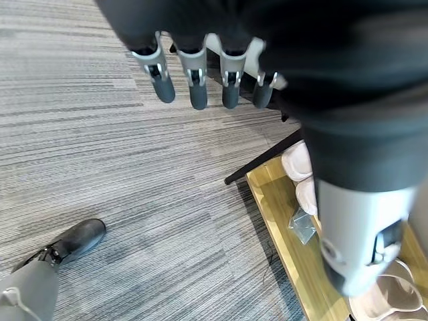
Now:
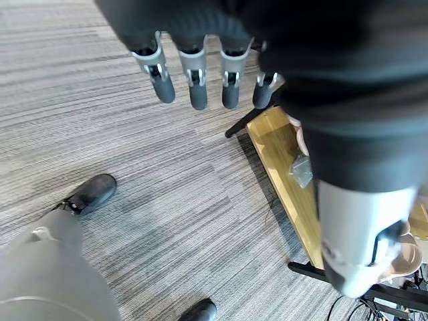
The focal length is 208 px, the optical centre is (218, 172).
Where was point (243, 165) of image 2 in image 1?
[241, 214]
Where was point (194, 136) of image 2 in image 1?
[192, 182]
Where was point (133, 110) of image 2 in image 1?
[135, 154]
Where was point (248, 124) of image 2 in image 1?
[248, 173]
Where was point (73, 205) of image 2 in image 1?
[56, 253]
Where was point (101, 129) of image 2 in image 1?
[100, 172]
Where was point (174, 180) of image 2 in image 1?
[167, 228]
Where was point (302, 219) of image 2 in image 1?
[304, 281]
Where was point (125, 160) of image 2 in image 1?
[119, 204]
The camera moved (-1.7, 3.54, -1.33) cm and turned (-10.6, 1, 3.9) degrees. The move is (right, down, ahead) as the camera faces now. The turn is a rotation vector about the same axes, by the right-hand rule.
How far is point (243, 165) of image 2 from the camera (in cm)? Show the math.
In image 1: (241, 214)
Lens distortion: small
With the camera's turn undone = (241, 214) rotated by (10.6, -1, -3.9) degrees = (238, 173)
Disparity in y = 173 - 165 = 8 px, too small to triangulate
Depth ~ 78.9 cm
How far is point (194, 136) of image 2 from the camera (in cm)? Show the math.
In image 1: (192, 182)
Lens distortion: small
With the camera's turn undone = (192, 182) rotated by (10.6, -1, -3.9) degrees = (188, 145)
Disparity in y = 145 - 136 = 9 px, too small to triangulate
Depth ~ 72.3 cm
